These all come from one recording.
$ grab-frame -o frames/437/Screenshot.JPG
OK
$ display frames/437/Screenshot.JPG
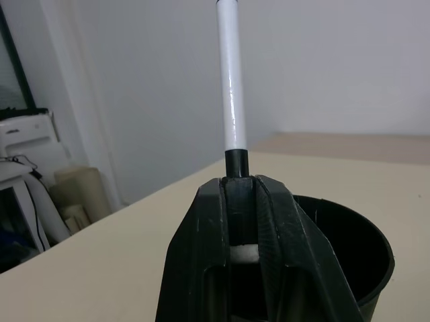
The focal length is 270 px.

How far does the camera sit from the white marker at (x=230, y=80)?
Its depth is about 0.098 metres.
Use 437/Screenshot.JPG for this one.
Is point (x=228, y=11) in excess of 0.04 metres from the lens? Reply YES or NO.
YES
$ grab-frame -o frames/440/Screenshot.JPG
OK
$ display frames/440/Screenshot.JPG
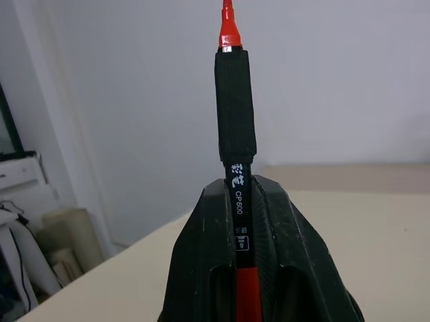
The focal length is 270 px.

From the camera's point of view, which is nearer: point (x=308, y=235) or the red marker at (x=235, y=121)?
Looks like point (x=308, y=235).
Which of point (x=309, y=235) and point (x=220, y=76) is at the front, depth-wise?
That's point (x=309, y=235).
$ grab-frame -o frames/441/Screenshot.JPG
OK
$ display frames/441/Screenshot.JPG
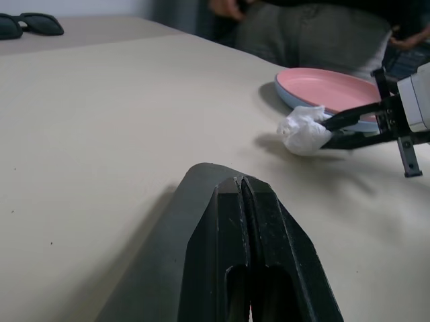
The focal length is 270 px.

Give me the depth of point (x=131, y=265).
I'd estimate 0.152 metres.
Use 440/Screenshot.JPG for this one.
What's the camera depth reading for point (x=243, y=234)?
Approximately 0.089 metres.
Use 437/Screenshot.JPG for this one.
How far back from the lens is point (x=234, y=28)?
I'd say 0.099 metres.
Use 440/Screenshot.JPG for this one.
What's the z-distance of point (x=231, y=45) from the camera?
The depth is 0.097 metres.
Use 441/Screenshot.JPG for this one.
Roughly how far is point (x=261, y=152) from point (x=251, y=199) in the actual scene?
About 0.207 metres, straight-line.
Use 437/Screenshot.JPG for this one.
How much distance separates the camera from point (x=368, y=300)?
Close to 0.092 metres.
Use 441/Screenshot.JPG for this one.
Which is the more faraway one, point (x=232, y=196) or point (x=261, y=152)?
Point (x=261, y=152), it's more distant.
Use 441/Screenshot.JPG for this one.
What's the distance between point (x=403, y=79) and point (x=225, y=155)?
~0.173 metres
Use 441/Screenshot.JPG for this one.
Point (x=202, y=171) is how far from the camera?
Roughly 0.190 metres.
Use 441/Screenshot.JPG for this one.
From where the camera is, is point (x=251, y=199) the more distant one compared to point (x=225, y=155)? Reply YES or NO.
NO
